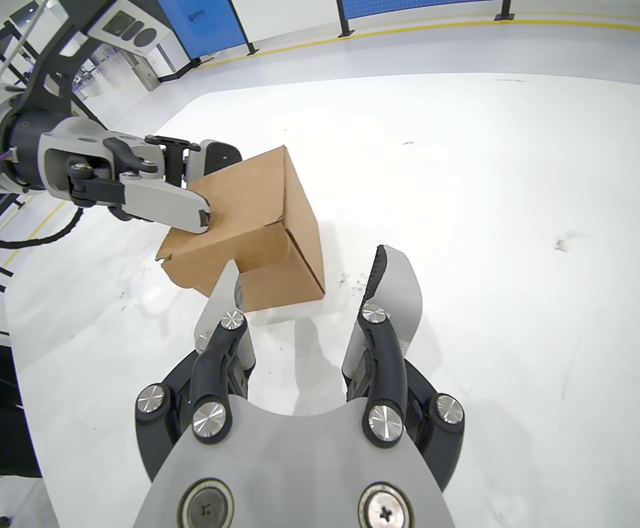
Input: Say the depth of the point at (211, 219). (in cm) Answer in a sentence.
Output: In camera coordinates, the point at (211, 219) has a depth of 14.1 centimeters.
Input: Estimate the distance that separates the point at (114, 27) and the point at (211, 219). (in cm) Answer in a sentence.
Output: In the real scene, the point at (114, 27) and the point at (211, 219) are separated by 13.8 centimeters, point to point.
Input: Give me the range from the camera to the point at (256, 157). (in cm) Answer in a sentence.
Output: Looking through the camera, the point at (256, 157) is about 16.8 centimeters away.
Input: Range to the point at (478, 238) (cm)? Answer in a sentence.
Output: By my estimate, the point at (478, 238) is 16.5 centimeters from the camera.
